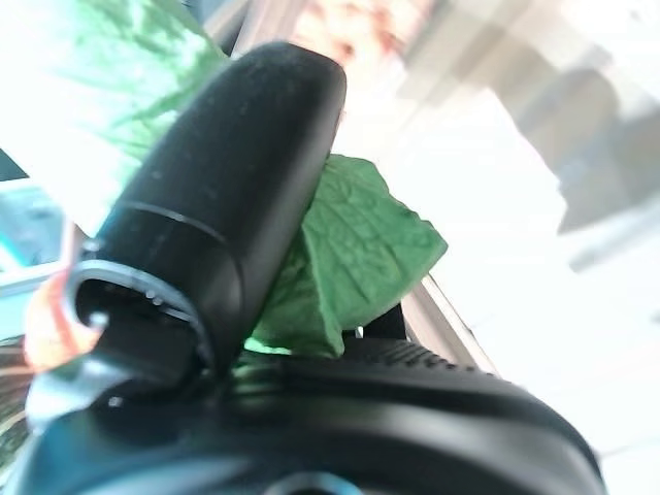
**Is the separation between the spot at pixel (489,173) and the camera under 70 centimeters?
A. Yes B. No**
A

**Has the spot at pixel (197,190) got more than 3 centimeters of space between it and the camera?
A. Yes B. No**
A

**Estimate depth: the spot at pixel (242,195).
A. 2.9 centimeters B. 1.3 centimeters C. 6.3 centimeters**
C

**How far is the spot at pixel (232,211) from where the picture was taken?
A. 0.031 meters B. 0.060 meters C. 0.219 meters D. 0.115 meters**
B

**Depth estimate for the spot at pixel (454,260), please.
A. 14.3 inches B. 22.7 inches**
A

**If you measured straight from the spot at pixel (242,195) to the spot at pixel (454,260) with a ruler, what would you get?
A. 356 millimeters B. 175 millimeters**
A

